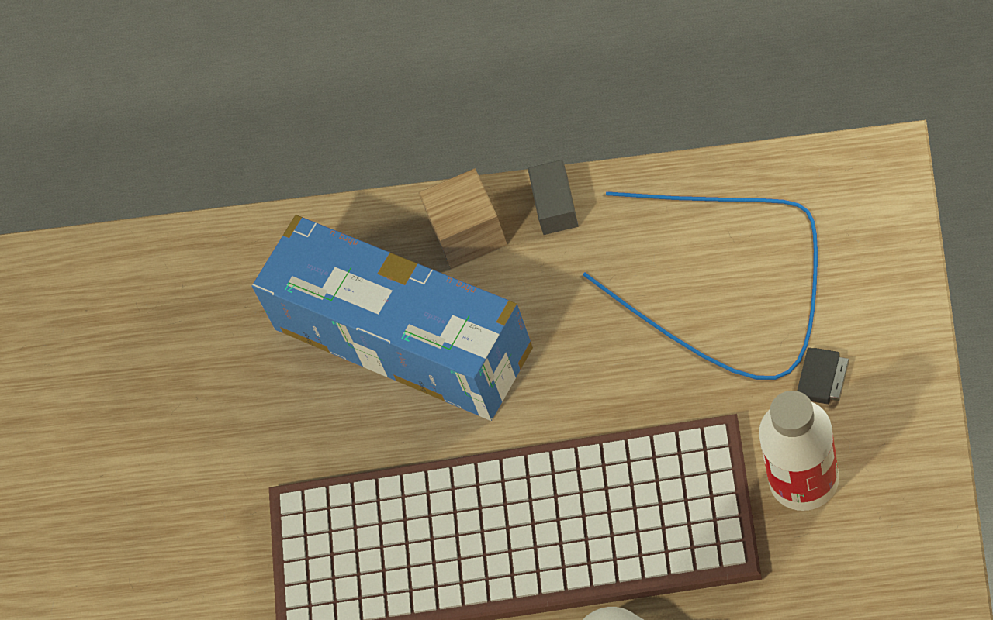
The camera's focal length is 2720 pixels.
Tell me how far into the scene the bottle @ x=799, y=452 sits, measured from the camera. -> Approximately 1.91 m
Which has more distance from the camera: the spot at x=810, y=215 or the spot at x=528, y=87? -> The spot at x=528, y=87
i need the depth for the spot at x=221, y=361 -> Approximately 2.13 m
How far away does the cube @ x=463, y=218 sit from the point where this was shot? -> Approximately 2.10 m
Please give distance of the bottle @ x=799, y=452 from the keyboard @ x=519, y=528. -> Approximately 0.22 m
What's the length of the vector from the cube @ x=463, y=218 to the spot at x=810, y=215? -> Approximately 0.27 m
